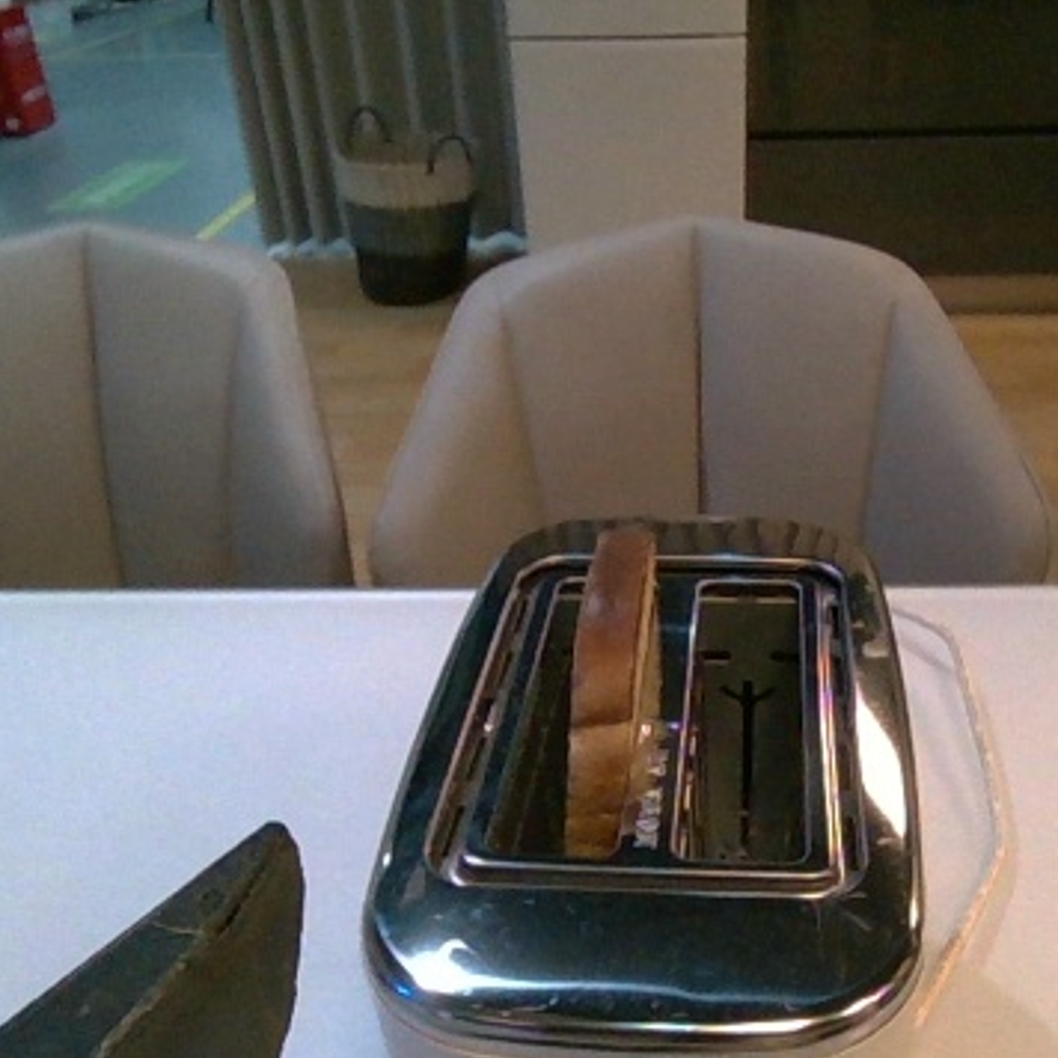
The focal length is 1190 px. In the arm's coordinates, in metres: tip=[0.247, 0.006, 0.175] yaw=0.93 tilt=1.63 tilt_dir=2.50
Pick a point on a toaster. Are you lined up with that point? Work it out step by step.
Toaster: at (646, 1011)
Going straight down, the gripper lands: below the image
Offset right in the image ~ -0.022 m
Offset up in the image ~ 0.128 m
Image right, in the arm's axes = (cos(yaw), sin(yaw)) = (cos(0.93), sin(0.93)) = (0.598, 0.802)
Image up, in the arm's axes = (-sin(yaw), cos(yaw)) = (-0.802, 0.598)
Move = offset right * image right + offset up * image up = -0.022 * (0.598, 0.802) + 0.128 * (-0.802, 0.598) = (-0.116, 0.059) m
Target = tip + move = (0.247, 0.006) + (-0.116, 0.059) = (0.131, 0.065) m
Length of the move = sqrt((-0.116)**2 + 0.059**2) = 0.130 m
Lined up (within 0.02 m)? 0.130 >= 0.02, so no
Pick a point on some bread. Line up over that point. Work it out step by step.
Bread: at (607, 687)
Going straight down, the gripper lands: below the image
Offset right in the image ~ -0.035 m
Offset up in the image ~ 0.218 m
Image right, in the arm's axes = (cos(yaw), sin(yaw)) = (cos(0.93), sin(0.93)) = (0.598, 0.802)
Image up, in the arm's axes = (-sin(yaw), cos(yaw)) = (-0.802, 0.598)
Move = offset right * image right + offset up * image up = -0.035 * (0.598, 0.802) + 0.218 * (-0.802, 0.598) = (-0.196, 0.102) m
Target = tip + move = (0.247, 0.006) + (-0.196, 0.102) = (0.051, 0.108) m
Length of the move = sqrt((-0.196)**2 + 0.102**2) = 0.221 m
Lined up already (within 0.02 m)? 0.221 >= 0.02, so no
